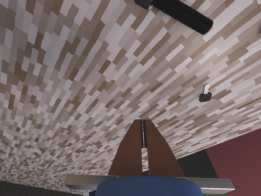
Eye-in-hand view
Depth-wise, of the bolt at pixel 180,13 and point 121,131, the nearer is the bolt at pixel 180,13.
Between point 62,28 and the key at pixel 205,94, the one more in the foreground is point 62,28.
The range from the camera to point 216,192 is 8 cm.
The camera is separated from point 38,158 by 41 cm.
Along the camera's viewing axis, point 141,90 is 21 cm out.
The depth of point 162,59 is 17 cm.
The z-distance from the camera to point 71,39 is 16 cm.
As the crow flies, point 162,59 to point 62,28 is 14 cm.
